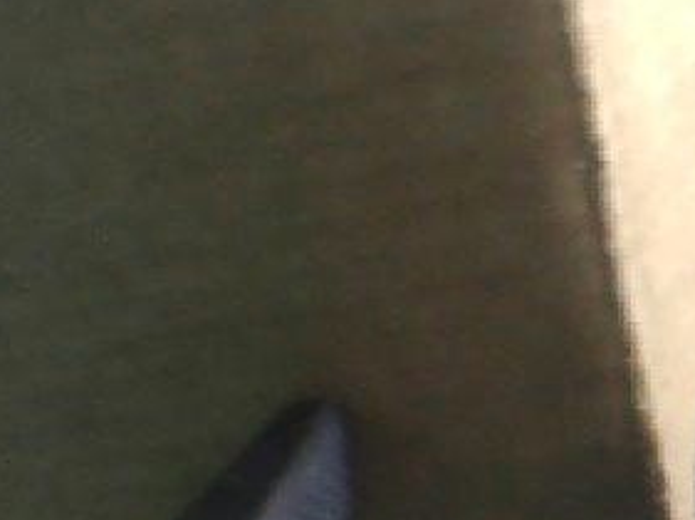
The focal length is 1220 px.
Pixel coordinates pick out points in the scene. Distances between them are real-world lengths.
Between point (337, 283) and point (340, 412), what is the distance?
0.043ft

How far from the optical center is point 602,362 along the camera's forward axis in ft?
0.35

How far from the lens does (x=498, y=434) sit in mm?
114

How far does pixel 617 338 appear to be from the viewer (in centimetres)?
10.7

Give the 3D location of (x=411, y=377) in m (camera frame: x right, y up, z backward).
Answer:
(0.006, -0.011, -0.114)

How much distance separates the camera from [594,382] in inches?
4.31

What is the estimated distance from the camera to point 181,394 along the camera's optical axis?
0.12 meters

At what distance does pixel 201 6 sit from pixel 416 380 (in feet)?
0.13

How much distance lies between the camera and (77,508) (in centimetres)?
13.1

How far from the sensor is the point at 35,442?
129mm

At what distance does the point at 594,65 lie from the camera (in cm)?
9.9

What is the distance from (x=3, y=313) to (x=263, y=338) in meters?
0.03

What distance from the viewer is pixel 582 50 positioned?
0.10 metres

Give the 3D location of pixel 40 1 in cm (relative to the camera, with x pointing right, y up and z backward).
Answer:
(-2.6, 2.2, -10.8)

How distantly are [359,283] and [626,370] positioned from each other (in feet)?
0.08

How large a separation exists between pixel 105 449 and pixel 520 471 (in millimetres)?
41

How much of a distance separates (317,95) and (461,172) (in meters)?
0.01

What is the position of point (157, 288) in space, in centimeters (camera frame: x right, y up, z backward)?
(-1.7, -0.2, -11.7)
